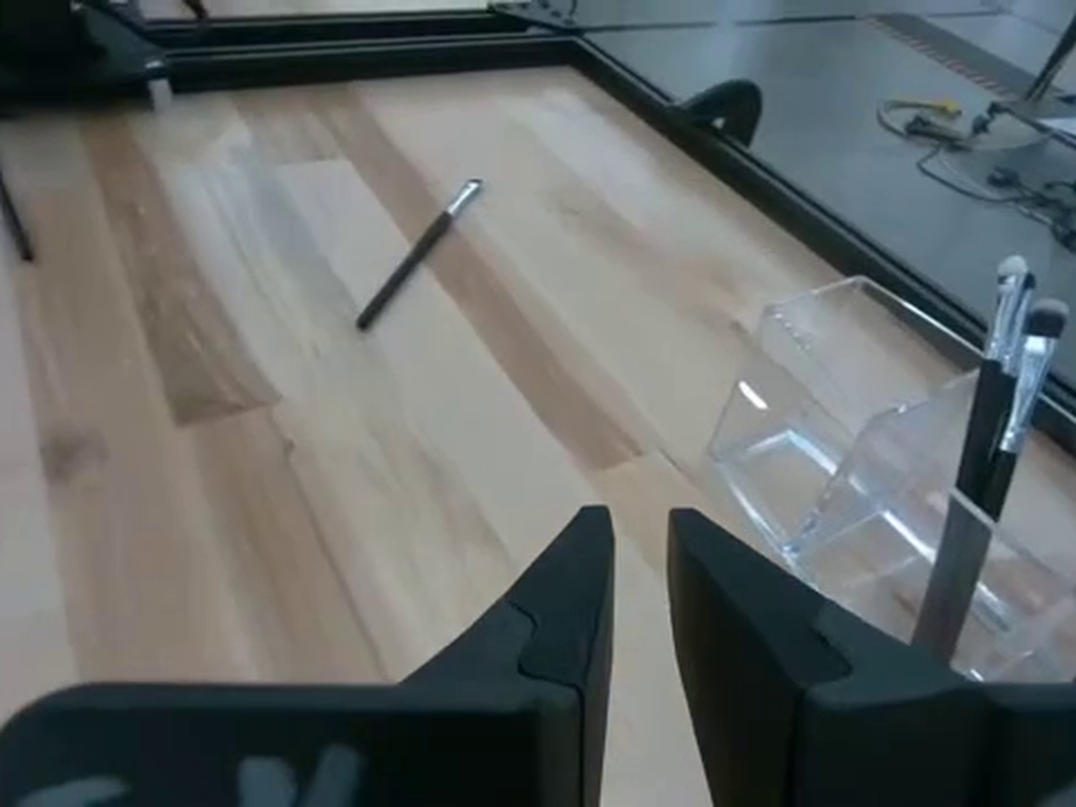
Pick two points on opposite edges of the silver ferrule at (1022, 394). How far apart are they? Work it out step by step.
Actual span: about 3.7 cm
Edges: (1006, 449), (1040, 337)
Span in pixels = sqrt((1040 - 1006)^2 + (449 - 337)^2) = 117 px
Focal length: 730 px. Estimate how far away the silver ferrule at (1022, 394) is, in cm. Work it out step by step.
Distance from the camera = focal length * actual span / span in pixels = 730 * 3.7 / 117 = 23.1 cm
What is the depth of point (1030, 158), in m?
2.847
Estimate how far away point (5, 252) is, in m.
0.326
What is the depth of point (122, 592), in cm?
22.4
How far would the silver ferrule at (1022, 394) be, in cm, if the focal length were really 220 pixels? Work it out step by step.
Distance from the camera = focal length * actual span / span in pixels = 220 * 3.7 / 117 = 7.0 cm
